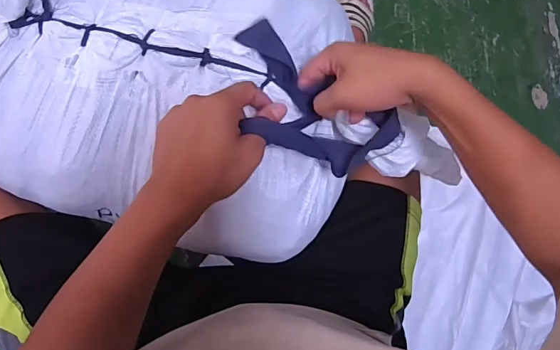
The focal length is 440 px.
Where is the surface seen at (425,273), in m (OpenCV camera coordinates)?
(0.368, 0.255, 1.055)

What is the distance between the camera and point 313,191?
1.432 ft

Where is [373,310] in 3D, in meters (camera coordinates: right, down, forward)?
(0.104, 0.153, 0.468)

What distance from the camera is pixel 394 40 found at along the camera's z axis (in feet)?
3.691

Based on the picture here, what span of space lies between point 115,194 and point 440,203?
885 mm

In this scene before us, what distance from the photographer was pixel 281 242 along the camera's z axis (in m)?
0.435

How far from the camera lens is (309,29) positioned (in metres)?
0.435

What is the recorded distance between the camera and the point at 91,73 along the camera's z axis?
14.59 inches

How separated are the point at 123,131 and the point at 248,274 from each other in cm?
19.9

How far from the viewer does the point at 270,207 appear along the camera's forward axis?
1.366 feet

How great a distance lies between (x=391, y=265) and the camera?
48.8cm

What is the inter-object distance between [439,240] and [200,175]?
2.923 ft

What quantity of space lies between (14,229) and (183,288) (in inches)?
8.11

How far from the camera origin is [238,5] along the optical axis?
16.24 inches

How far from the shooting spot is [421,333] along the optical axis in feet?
3.325

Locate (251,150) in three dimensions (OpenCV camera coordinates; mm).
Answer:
(-23, -20, 356)
